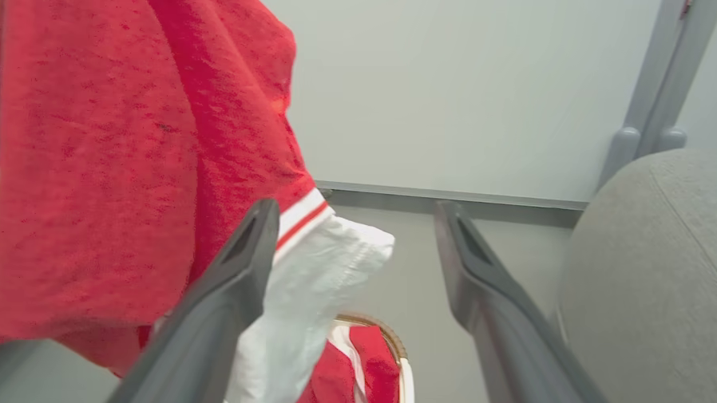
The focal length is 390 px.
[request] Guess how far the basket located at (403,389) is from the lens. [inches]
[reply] Maybe 16.0 in.
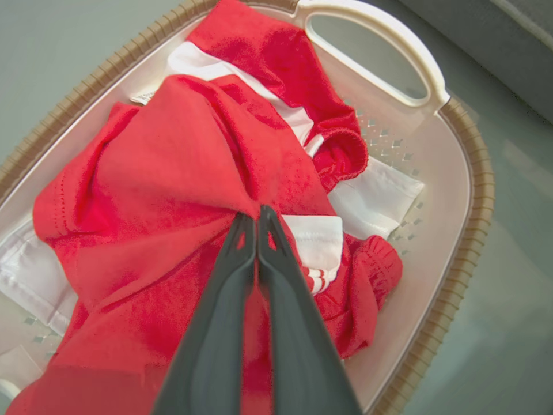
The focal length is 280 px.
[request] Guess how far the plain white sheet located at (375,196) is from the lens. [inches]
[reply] Maybe 9.8 in.
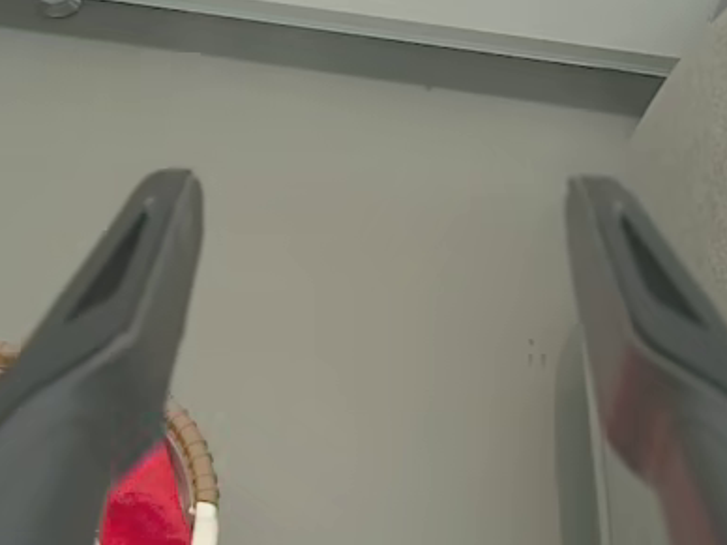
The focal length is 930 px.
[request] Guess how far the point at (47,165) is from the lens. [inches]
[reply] Maybe 27.3 in.
